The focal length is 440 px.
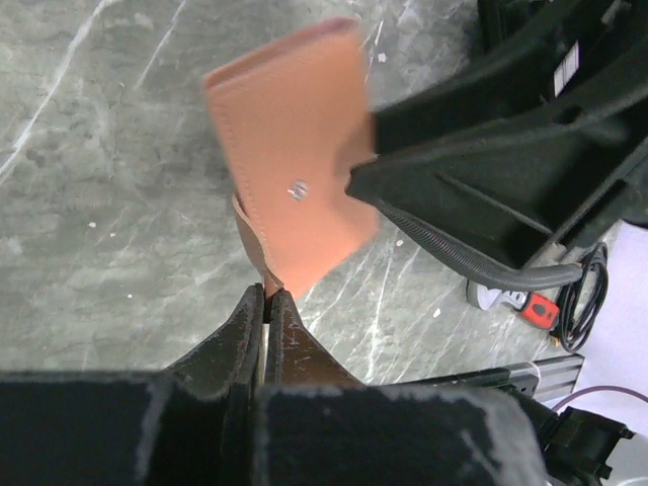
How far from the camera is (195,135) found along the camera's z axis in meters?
0.23

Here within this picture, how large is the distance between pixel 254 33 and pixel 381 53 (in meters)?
0.10

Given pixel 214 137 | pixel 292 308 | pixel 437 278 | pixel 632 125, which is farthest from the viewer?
pixel 437 278

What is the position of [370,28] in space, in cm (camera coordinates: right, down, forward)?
(2.9, -13.6, 28.0)

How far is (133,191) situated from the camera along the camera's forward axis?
214 mm

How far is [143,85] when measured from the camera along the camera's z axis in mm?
203

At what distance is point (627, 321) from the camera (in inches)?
28.74

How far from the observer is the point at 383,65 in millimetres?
297

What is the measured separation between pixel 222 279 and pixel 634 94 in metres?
0.21

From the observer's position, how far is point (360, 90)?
18.0 centimetres

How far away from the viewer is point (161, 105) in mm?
211

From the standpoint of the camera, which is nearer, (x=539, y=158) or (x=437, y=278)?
(x=539, y=158)

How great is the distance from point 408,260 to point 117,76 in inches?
10.39

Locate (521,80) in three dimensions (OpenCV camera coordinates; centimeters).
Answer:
(8.7, -7.2, 19.9)

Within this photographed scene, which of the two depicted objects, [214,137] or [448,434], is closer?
[448,434]

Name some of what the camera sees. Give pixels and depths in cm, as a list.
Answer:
- holder [293,152]: 16.9 cm

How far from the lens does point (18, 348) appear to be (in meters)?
0.20

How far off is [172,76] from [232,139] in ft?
0.27
